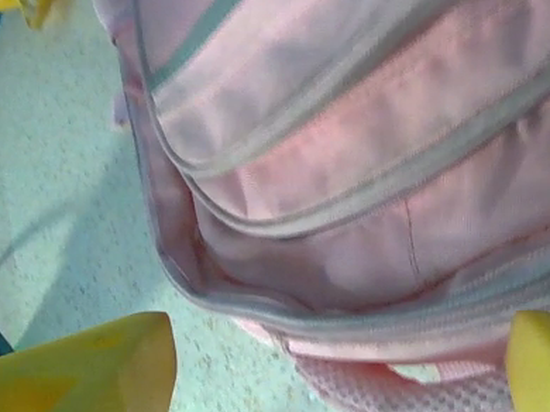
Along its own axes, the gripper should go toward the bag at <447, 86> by 0.031 m to the right and 0.015 m up.
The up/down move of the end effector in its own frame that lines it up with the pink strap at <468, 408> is 0.065 m down.
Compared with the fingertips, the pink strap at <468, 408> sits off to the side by 0.037 m to the right.
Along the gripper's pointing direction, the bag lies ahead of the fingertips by 0.080 m.
